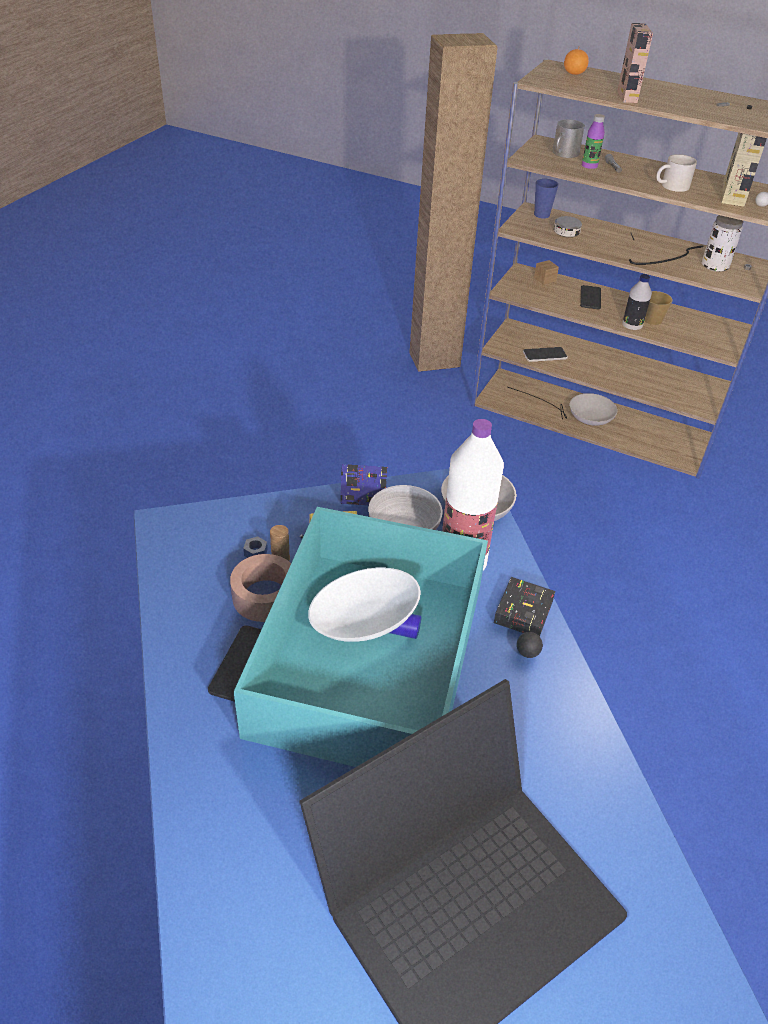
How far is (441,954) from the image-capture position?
1103mm

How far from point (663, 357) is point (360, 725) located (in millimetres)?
2768

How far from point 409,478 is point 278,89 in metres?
3.717

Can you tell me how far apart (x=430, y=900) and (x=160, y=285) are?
323.1cm

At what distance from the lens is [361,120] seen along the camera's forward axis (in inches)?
181.61

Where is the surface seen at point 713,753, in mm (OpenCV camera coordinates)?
(834, 611, 2238)

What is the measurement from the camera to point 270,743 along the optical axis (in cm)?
131.8

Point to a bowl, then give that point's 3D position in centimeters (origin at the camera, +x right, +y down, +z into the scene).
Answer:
(407,506), at (4.5, -1.1, 169.3)

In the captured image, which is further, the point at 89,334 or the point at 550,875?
the point at 89,334

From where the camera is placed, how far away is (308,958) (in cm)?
110.6

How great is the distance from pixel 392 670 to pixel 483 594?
0.236 m

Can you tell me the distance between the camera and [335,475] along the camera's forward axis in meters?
2.961

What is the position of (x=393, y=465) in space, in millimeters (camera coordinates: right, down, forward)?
(32, -158, 3011)

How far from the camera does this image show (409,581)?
1.474 m

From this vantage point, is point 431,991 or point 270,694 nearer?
point 431,991

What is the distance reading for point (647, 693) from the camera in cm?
236.4

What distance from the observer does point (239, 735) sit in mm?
1324

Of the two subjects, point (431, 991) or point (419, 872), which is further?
point (419, 872)
